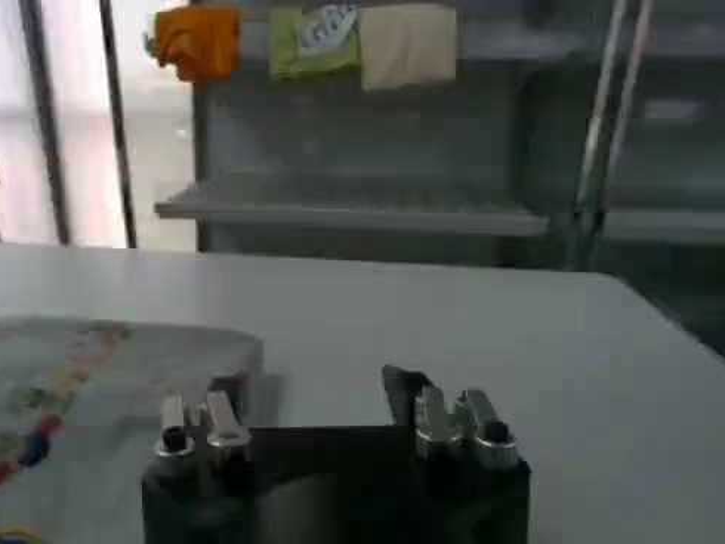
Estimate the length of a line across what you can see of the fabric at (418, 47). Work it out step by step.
Real span ≈ 19.0 cm
Endpoints: (360, 47), (456, 47)
Apparent span = 456 - 360 = 96 px
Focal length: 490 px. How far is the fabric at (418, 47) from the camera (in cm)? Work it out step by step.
Distance from the camera = focal length * real span / apparent span = 490 * 19.0 / 96 = 97.0 cm
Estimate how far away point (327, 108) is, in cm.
140.4
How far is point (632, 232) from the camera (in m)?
0.96
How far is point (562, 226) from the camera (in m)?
1.07
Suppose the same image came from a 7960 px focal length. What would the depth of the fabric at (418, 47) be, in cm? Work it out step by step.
Distance from the camera = focal length * real span / apparent span = 7960 * 19.0 / 96 = 1575.4 cm
